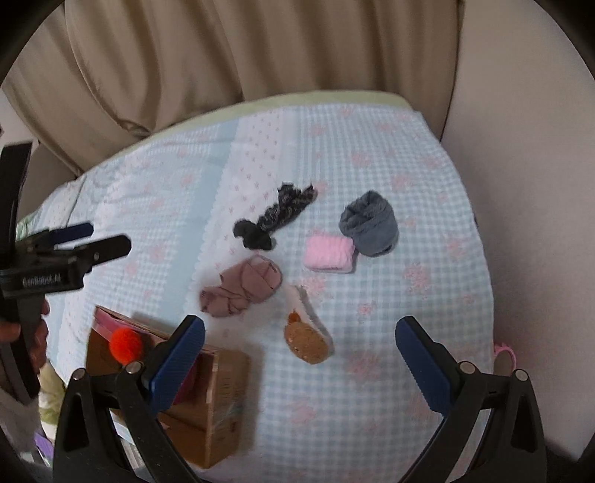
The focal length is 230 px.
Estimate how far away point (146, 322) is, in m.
0.372
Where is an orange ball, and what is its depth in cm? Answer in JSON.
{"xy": [125, 346], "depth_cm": 29.4}
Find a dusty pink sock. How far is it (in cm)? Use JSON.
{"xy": [245, 286], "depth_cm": 34.4}
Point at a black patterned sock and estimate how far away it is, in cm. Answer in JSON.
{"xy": [279, 219], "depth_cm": 38.5}
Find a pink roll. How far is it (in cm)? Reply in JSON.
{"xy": [329, 253], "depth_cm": 32.3}
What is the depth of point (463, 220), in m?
0.332
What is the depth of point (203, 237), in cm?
43.1
